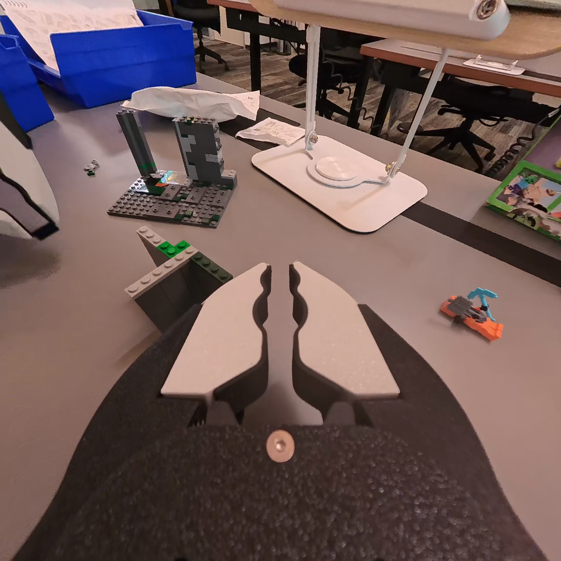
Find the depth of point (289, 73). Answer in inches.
Maybe 132.2 in.

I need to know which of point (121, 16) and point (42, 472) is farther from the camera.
Point (121, 16) lies farther out.

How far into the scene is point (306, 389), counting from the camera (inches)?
Close to 2.9 in.

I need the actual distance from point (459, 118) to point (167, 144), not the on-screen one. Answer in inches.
approx 132.8 in

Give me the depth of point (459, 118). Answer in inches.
The depth is 99.8 in.

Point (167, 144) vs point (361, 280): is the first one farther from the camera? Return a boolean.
true

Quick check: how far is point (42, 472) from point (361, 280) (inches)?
approx 10.3 in

